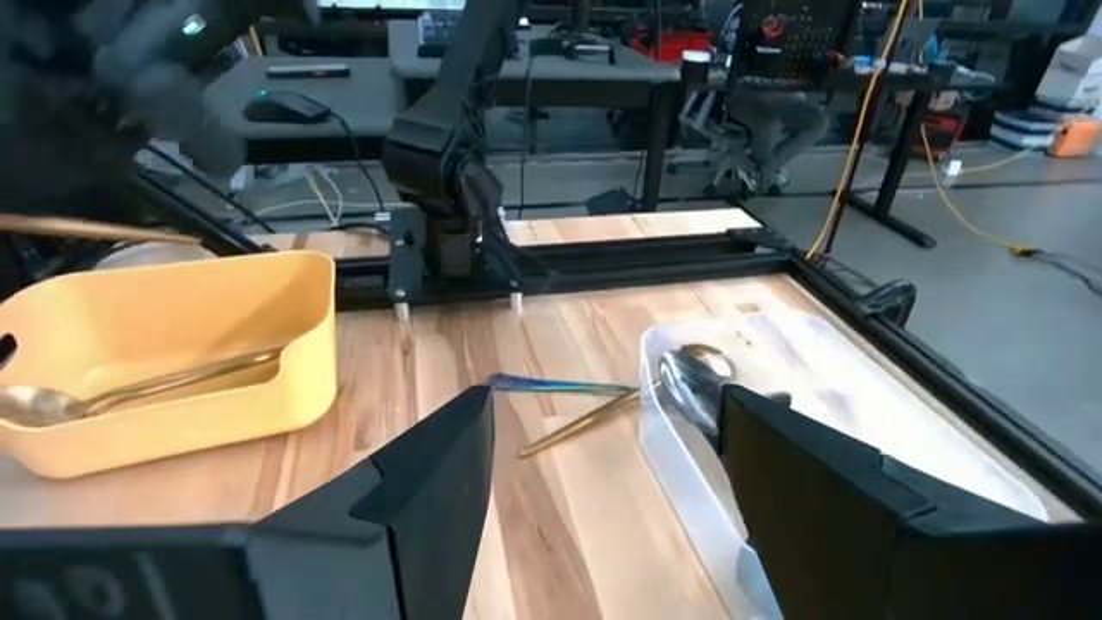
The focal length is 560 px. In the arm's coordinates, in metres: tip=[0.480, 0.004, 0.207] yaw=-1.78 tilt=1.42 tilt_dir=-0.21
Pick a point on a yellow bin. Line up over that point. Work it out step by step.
Yellow bin: at (173, 352)
Going straight down, the gripper lands: below the image
Gap right in the image ≈ -0.304 m
Gap up in the image ≈ 0.269 m
Image right, in the arm's axes = (cos(yaw), sin(yaw)) = (cos(-1.78), sin(-1.78)) = (-0.208, -0.978)
Image up, in the arm's axes = (-sin(yaw), cos(yaw)) = (0.978, -0.208)
Move = gap right · image right + gap up · image up = -0.304 · (-0.208, -0.978) + 0.269 · (0.978, -0.208) = (0.326, 0.241) m
Goal = tip + move = (0.480, 0.004) + (0.326, 0.241) = (0.806, 0.245) m
Length of the move = √(0.326² + 0.241²) = 0.405 m
Already lined up (within 0.02 m)? 0.405 ≥ 0.02, so no
